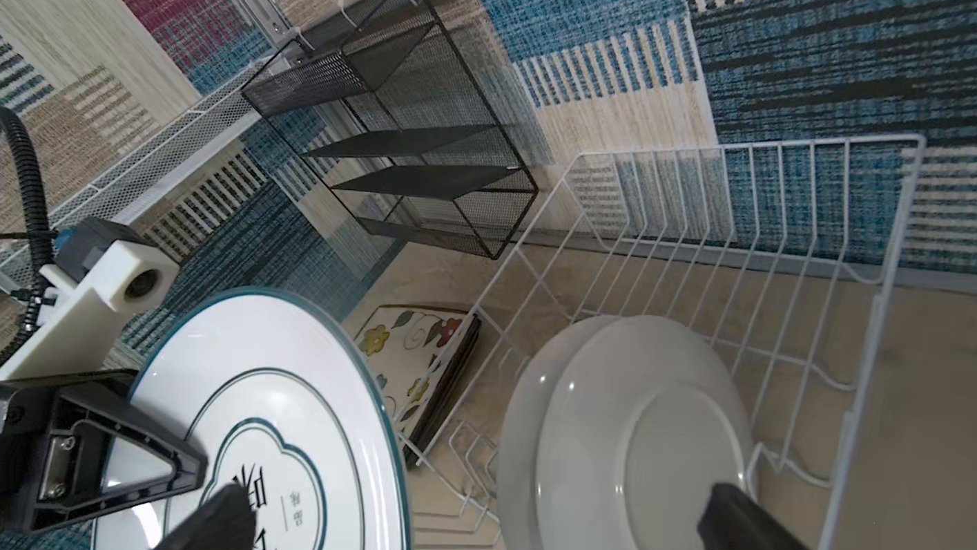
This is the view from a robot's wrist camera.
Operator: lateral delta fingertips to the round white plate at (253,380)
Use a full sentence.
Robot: I need to move sideways to line up with the round white plate at (253,380), and the move is 10.6 centimetres to the left.
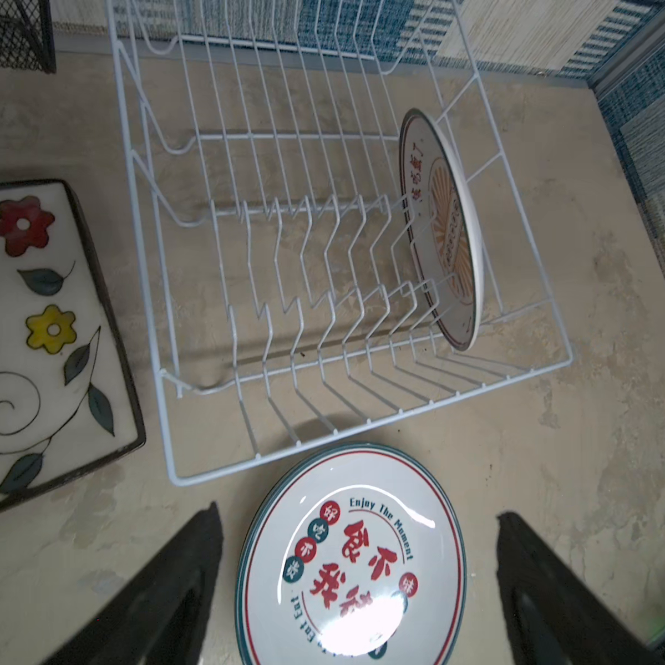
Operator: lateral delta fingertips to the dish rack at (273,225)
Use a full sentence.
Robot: I need to move sideways to line up with the dish rack at (273,225), and the move is 8.3 centimetres to the left.
